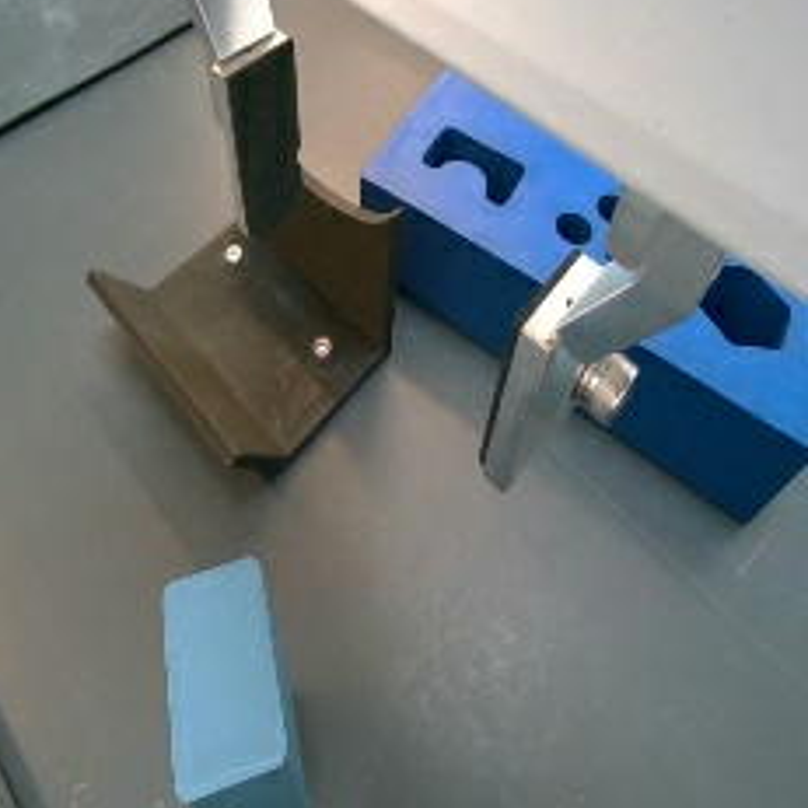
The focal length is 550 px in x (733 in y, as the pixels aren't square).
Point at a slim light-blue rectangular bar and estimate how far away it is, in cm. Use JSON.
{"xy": [236, 743], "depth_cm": 12.6}
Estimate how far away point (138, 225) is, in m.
0.351
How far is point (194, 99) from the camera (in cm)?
41.0
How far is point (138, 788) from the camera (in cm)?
21.3
